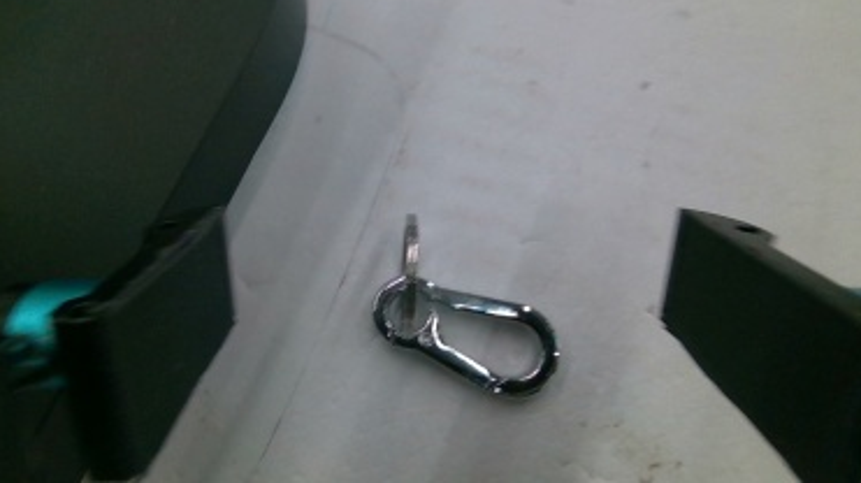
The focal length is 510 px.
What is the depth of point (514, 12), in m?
0.166
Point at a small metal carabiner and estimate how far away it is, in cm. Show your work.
Position in the image: (409, 286)
Opposite edges: (398, 276), (542, 387)
Size in pixels = √((542 - 398)² + (387 - 276)²) = 182 px
True size ≈ 4.6 cm
Distance = focal length × true size / size in pixels = 510 × 4.6 / 182 = 12.9 cm
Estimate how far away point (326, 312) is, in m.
0.136
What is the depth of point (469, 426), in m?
0.128
